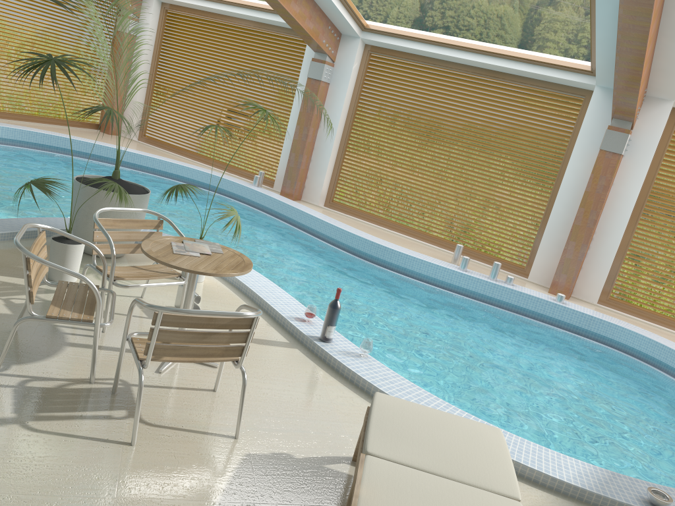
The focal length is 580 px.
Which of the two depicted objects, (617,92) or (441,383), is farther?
(617,92)

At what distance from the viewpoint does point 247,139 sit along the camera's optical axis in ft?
39.6

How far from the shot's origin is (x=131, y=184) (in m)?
5.45

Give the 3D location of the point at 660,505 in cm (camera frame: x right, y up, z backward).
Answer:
(187, -146, -338)

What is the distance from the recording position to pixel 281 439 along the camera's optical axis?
325 cm

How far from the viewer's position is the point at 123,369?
3.53 meters

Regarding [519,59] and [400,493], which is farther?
[519,59]

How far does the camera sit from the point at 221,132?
5.35m

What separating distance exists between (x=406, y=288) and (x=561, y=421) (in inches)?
126

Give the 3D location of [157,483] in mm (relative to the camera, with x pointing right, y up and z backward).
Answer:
(-819, -1047, -2657)

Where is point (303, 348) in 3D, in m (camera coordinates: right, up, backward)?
(-0.26, -0.74, -4.50)

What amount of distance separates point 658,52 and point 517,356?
4.00 metres

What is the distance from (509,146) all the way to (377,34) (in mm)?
2947

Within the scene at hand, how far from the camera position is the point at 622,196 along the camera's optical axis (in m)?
8.43

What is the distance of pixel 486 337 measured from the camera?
6.79 meters

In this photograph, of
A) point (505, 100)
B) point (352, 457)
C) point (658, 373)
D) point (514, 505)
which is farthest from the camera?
point (505, 100)

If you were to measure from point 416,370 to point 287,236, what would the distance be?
423 centimetres

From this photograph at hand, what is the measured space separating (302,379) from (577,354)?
172 inches

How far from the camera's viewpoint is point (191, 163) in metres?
11.9

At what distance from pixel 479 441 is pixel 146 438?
1663 millimetres

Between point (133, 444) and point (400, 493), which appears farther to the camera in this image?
point (133, 444)

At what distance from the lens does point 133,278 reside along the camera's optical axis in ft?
13.2

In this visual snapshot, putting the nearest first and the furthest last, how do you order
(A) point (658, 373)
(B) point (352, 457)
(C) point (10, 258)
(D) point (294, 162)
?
(B) point (352, 457) → (C) point (10, 258) → (A) point (658, 373) → (D) point (294, 162)
